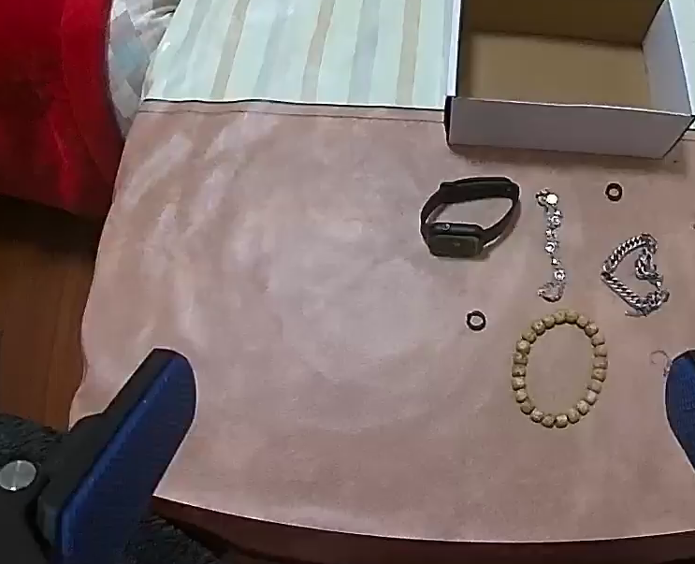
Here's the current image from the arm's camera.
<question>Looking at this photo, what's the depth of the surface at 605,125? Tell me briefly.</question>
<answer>14.4 in or so.</answer>
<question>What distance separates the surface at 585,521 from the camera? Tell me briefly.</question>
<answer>Estimated at 13.8 in.</answer>
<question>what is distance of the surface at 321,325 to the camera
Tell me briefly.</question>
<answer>16.1 in or so.</answer>
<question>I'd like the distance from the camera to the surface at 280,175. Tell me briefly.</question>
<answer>17.4 in from the camera.</answer>
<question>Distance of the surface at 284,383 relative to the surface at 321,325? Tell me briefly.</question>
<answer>Best guess: 1.9 in.</answer>
